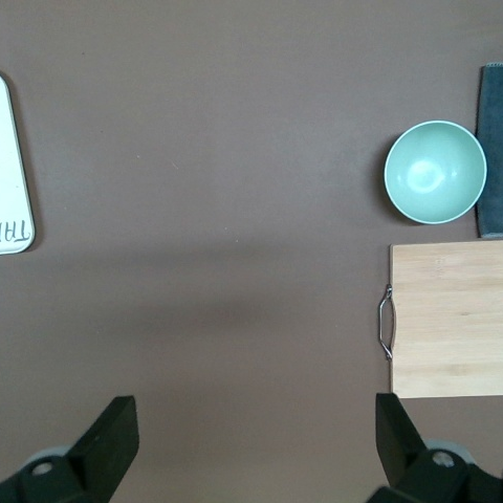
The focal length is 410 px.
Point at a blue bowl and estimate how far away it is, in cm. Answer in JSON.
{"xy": [436, 162], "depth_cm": 56.6}
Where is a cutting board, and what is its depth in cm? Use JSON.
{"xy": [476, 324], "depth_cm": 59.7}
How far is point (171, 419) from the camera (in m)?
0.64
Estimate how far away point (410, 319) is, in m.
0.60
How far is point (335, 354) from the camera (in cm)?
62.0
